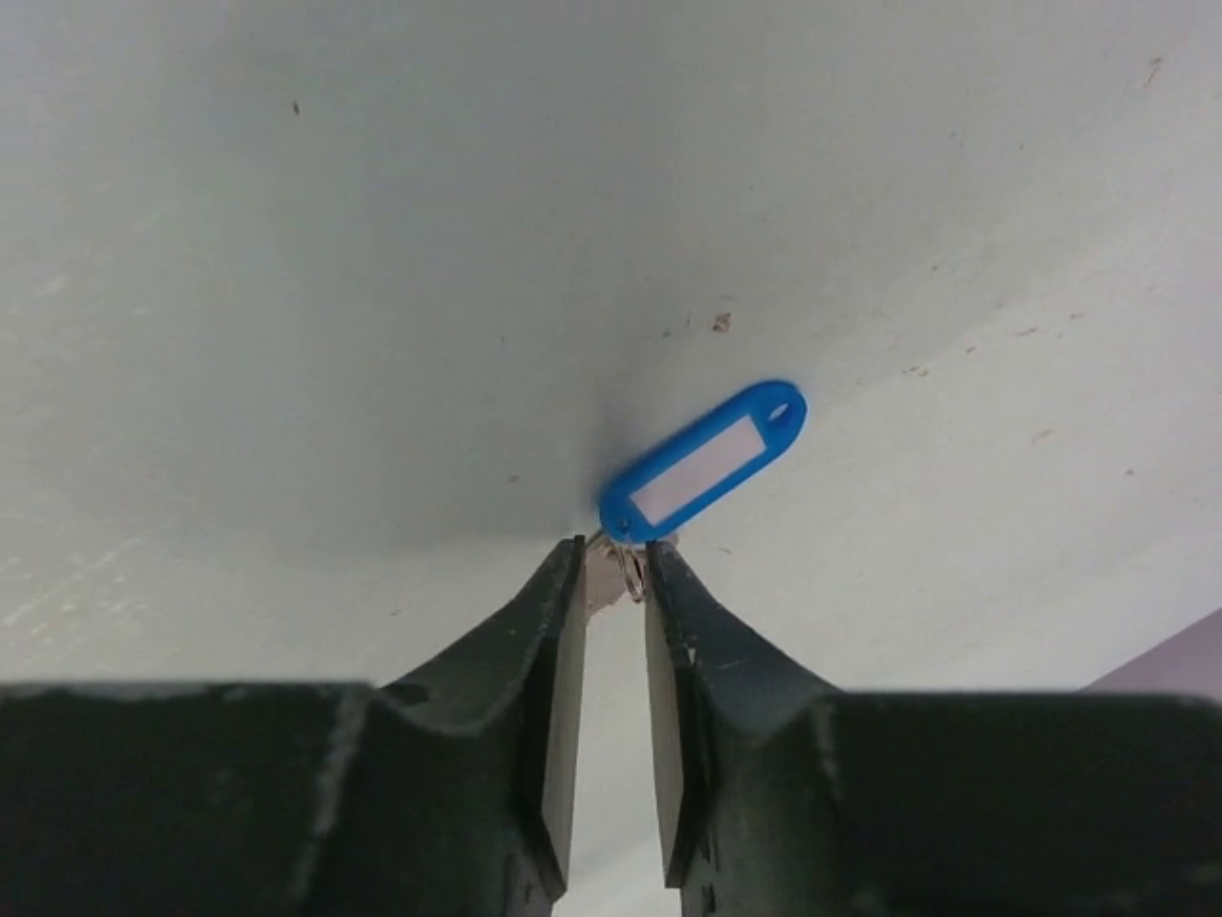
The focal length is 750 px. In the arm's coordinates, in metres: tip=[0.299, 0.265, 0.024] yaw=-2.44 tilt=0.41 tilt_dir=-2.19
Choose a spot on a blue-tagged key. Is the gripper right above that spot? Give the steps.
Blue-tagged key: at (715, 453)
Going straight down, the gripper lands at: (599, 520)
Offset right in the picture ≈ 0.026 m
Offset up in the picture ≈ 0.008 m
Picture right, in the arm's axes = (cos(yaw), sin(yaw)) = (cos(-2.44), sin(-2.44)) = (-0.764, -0.645)
Picture up, in the arm's axes = (-sin(yaw), cos(yaw)) = (0.645, -0.764)
Move = offset right · picture right + offset up · picture up = 0.026 · (-0.764, -0.645) + 0.008 · (0.645, -0.764) = (-0.015, -0.023) m
Target = tip + move = (0.299, 0.265) + (-0.015, -0.023) = (0.284, 0.242) m
Distance to move = √((-0.015)² + (-0.023)²) = 0.027 m
Lined up (within 0.02 m)? 0.027 ≥ 0.02, so no
